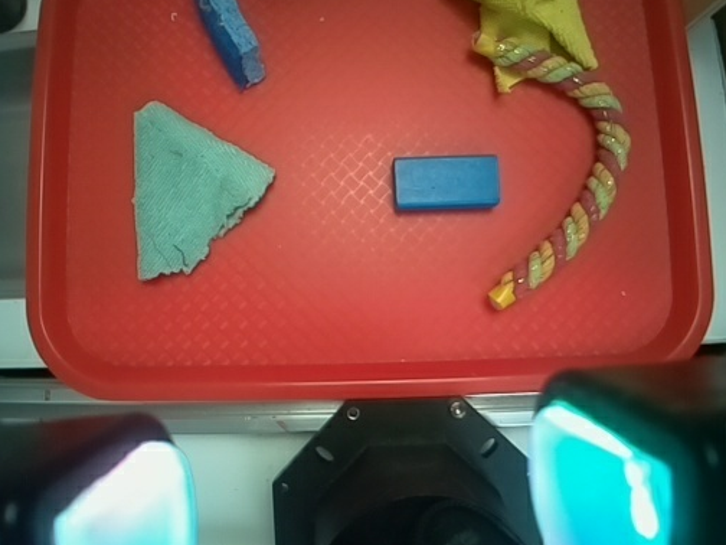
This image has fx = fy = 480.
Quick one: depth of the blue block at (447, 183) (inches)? 10.9
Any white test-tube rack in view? no
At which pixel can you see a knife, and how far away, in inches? no knife in this image
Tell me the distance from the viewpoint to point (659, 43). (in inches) 11.7
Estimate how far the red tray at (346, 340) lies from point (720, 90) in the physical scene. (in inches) 12.2
